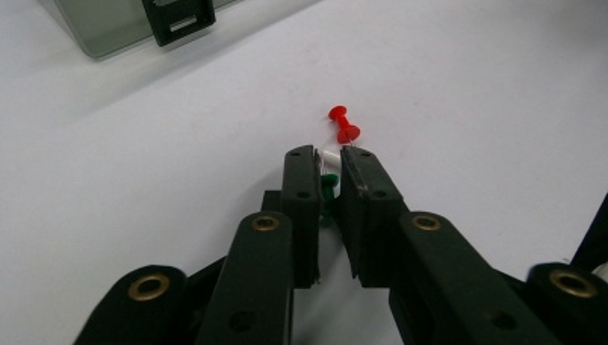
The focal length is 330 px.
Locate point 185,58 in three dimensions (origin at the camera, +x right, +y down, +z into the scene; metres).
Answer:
(-0.050, -0.048, 0.138)

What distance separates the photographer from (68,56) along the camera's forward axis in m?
0.131

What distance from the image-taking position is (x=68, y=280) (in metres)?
0.092

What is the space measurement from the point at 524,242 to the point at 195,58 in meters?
0.147

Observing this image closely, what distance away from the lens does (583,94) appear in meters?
0.161

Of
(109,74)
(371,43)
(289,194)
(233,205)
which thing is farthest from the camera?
(371,43)

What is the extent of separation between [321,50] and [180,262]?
0.108 meters

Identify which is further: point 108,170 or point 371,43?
point 371,43

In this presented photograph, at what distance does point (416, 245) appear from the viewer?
0.206 feet

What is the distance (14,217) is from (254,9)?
12.7cm

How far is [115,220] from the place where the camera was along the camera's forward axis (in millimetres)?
102

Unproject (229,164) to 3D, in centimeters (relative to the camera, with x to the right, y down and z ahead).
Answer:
(-2.6, -0.3, 11.6)

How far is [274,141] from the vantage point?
12.3 cm

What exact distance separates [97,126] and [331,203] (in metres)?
0.088

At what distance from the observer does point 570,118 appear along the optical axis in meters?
0.152

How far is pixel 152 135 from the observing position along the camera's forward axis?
11.8 centimetres

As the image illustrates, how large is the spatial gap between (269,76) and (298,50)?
0.070 ft

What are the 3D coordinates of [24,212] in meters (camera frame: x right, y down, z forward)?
(-0.084, 0.012, 0.099)

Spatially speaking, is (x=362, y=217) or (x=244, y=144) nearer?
(x=362, y=217)

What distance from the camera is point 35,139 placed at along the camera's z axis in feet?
0.366

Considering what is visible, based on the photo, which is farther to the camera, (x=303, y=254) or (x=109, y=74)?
(x=109, y=74)

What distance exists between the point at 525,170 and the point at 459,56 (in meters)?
0.066

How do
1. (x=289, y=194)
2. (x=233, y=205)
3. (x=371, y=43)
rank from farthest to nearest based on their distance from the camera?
(x=371, y=43), (x=233, y=205), (x=289, y=194)
